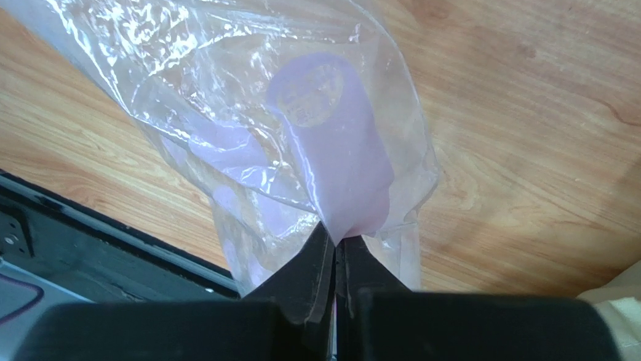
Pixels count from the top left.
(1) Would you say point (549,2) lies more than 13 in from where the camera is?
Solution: no
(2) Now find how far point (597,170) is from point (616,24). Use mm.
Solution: ~76 mm
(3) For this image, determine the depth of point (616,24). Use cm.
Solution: ~17 cm
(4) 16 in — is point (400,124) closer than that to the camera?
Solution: yes
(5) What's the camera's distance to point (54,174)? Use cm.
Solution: ~36 cm
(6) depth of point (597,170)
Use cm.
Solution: ~20 cm
